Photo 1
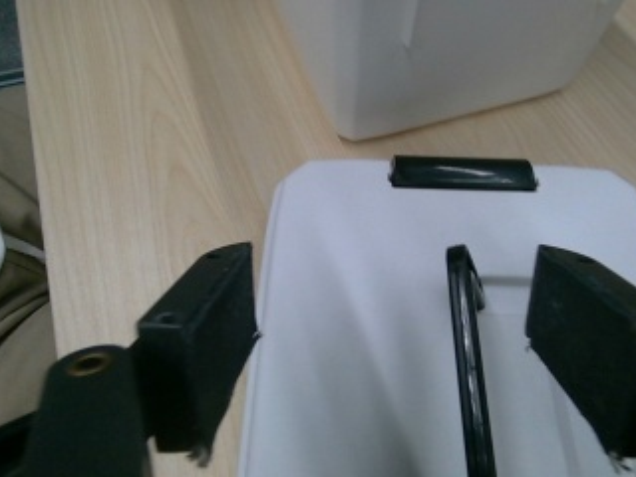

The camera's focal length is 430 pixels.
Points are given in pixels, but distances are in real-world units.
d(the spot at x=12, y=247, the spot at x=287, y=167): 9 in
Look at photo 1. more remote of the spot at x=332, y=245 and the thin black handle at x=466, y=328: the spot at x=332, y=245
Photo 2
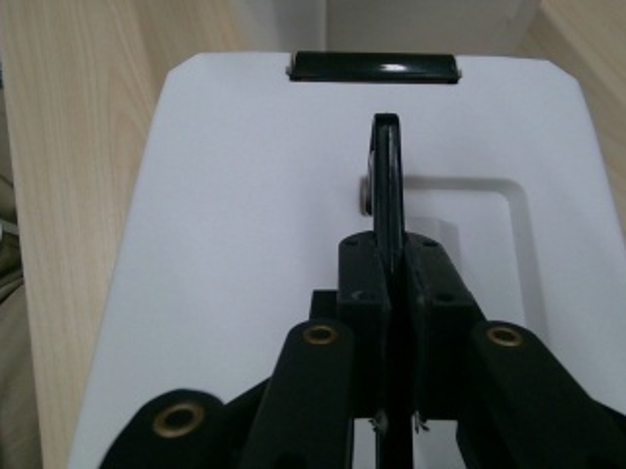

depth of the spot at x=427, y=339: 3 in
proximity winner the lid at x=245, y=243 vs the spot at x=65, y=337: the lid at x=245, y=243
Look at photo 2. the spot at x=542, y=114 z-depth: 6 in
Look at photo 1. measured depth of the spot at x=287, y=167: 9 in
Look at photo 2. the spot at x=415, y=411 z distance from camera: 3 in
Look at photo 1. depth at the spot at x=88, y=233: 9 in
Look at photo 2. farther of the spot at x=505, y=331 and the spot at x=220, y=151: the spot at x=220, y=151
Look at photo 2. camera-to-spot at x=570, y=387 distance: 2 in
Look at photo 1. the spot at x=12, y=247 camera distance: 13 in
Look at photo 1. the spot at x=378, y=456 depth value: 6 in
